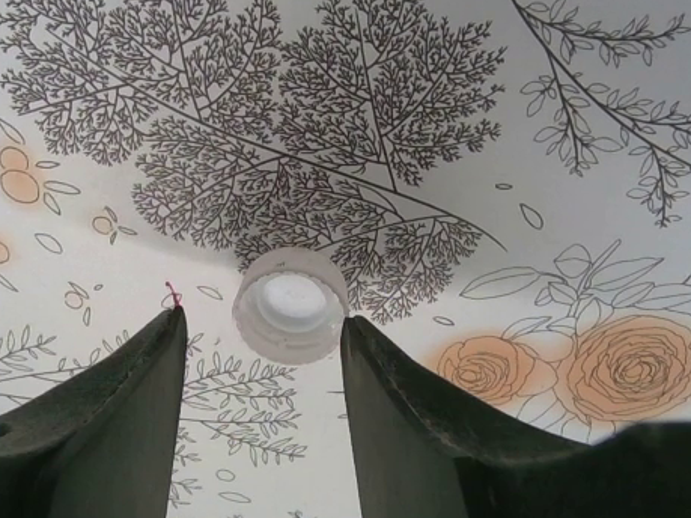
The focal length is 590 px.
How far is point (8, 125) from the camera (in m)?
0.15
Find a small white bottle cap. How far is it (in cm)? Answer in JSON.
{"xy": [291, 307], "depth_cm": 15.1}
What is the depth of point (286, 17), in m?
0.13
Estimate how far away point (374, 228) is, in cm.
15.6
